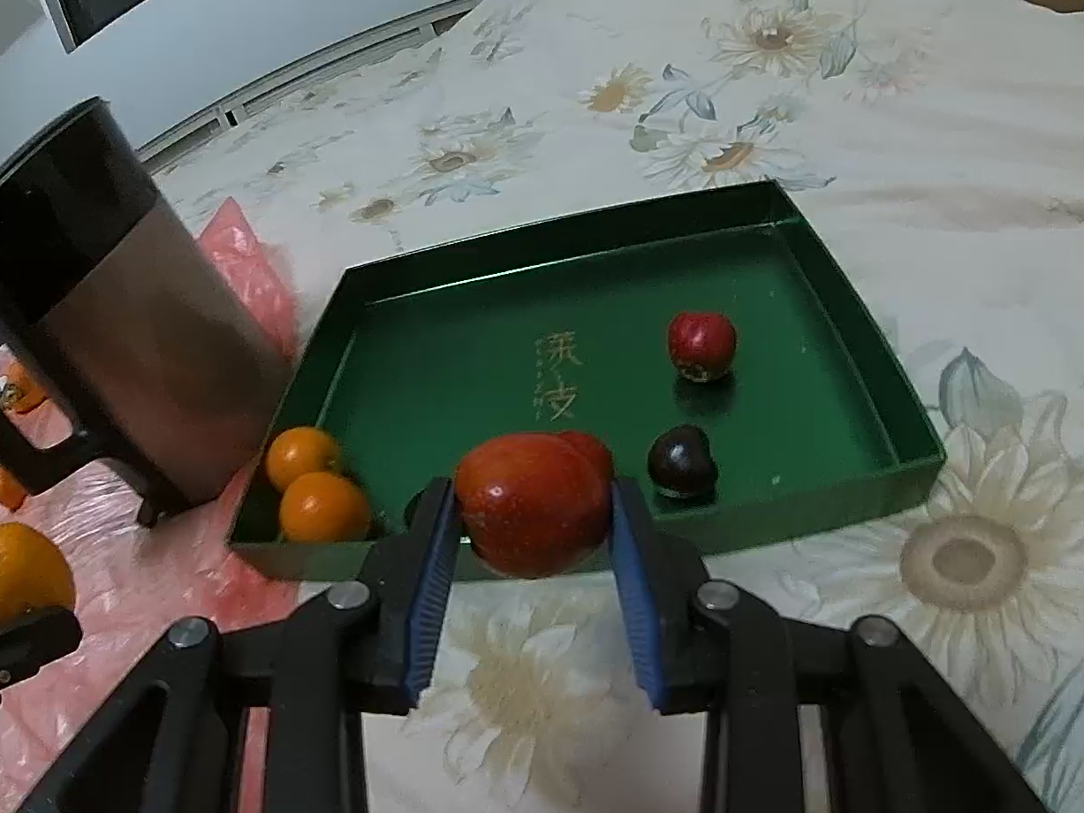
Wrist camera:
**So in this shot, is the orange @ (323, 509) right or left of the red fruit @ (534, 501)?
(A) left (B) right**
(A)

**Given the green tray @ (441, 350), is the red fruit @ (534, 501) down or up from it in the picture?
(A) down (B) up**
(A)

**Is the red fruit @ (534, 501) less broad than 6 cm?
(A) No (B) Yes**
(B)

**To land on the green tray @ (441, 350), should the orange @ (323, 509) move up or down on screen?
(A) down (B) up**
(B)

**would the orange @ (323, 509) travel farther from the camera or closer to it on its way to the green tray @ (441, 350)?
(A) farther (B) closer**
(A)

